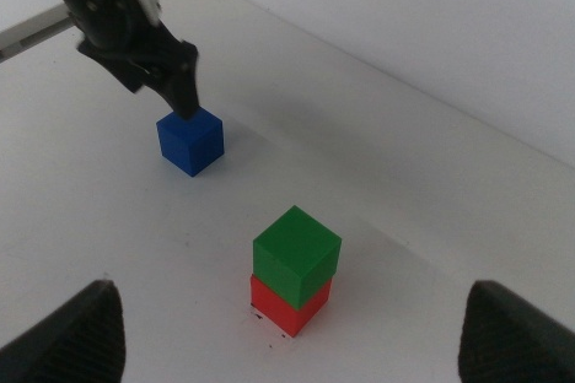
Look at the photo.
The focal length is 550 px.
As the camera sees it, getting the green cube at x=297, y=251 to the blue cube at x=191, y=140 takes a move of 99 mm to the left, 92 mm up and 139 mm forward.
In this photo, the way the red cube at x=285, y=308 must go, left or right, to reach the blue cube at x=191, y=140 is left.
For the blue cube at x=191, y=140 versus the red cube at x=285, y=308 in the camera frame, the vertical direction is up.
